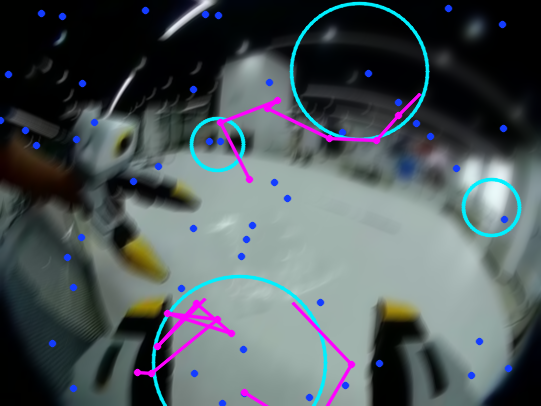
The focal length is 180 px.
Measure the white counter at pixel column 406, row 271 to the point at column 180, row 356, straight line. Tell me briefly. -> Roughly 39 centimetres in a straight line.
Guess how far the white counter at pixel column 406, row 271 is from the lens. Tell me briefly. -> Roughly 27 centimetres from the viewpoint.
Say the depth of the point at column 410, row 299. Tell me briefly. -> Roughly 20 centimetres from the viewpoint.
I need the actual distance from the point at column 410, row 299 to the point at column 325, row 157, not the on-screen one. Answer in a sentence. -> The distance is about 224 centimetres.
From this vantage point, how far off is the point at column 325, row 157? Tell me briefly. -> 220 centimetres from the camera.
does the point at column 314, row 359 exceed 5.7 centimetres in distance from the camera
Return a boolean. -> true
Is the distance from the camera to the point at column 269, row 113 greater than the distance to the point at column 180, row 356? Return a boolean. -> true
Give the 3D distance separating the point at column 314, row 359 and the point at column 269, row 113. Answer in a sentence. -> My estimate is 296 centimetres.
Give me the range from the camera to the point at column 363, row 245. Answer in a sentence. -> That's 34 centimetres.
